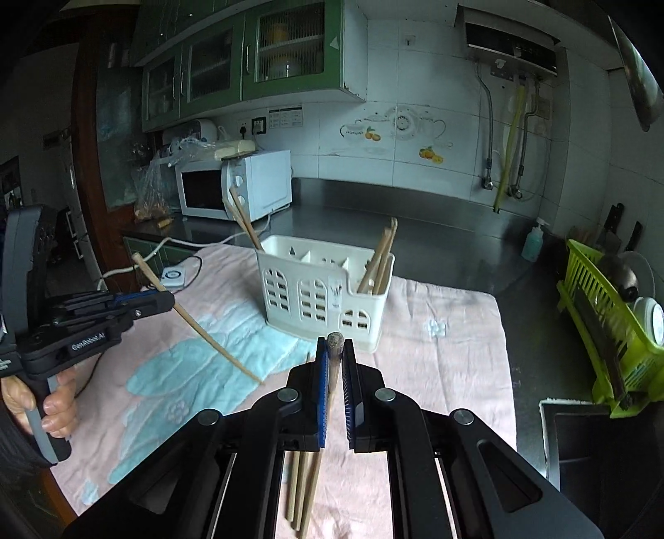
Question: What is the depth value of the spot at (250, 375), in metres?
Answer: 0.334 metres

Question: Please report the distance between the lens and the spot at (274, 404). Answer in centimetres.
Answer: 7.1 centimetres

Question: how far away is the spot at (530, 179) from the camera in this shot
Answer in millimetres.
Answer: 724 millimetres

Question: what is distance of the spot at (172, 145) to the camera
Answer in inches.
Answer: 39.7 inches

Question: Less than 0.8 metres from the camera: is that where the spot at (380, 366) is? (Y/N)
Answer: Y

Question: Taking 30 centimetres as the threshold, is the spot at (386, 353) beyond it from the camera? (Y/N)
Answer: Y

